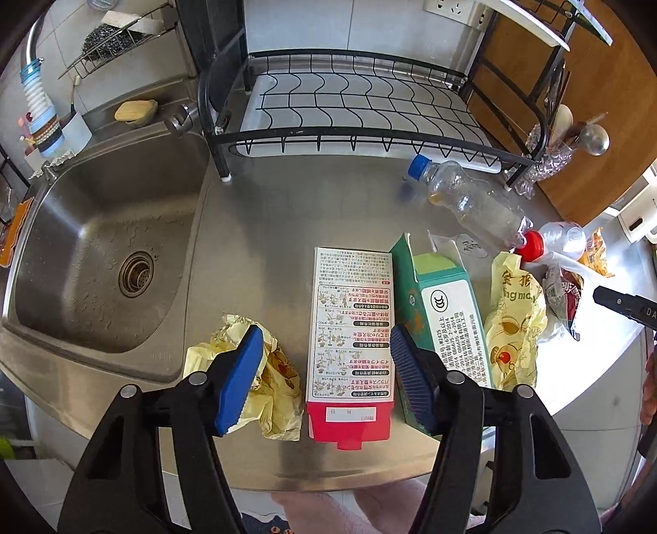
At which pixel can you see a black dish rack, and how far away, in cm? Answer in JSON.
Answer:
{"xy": [357, 103], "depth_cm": 29.4}

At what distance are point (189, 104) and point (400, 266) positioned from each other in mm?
346

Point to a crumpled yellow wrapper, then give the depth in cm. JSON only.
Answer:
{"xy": [263, 382], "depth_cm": 16.8}

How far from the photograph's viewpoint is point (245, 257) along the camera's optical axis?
0.238 meters

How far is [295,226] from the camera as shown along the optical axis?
25.5cm

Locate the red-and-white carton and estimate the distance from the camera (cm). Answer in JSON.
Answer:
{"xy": [351, 329], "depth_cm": 16.1}

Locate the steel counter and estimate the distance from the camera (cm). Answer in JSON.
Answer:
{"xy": [288, 197], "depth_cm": 26.8}

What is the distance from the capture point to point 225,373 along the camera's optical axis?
0.076 meters

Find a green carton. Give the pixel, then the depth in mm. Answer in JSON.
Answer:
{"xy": [444, 321], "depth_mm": 144}

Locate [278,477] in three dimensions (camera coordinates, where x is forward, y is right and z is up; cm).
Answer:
(15.9, -4.4, -18.5)

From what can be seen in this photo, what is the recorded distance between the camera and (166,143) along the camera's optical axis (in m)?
0.350

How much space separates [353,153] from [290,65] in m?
0.238

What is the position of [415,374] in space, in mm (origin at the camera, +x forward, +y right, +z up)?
(82, 31, -40)

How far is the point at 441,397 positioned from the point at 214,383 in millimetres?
74

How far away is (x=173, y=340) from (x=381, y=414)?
19.8 centimetres

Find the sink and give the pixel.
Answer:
(107, 255)

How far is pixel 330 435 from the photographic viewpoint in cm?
13.2

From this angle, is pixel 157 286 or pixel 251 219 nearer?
pixel 251 219

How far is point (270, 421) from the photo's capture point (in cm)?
15.2

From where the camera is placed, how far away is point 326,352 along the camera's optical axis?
0.154 meters

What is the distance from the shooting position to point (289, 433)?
0.492 feet

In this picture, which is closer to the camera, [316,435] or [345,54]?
[316,435]

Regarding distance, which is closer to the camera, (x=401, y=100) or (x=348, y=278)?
(x=348, y=278)
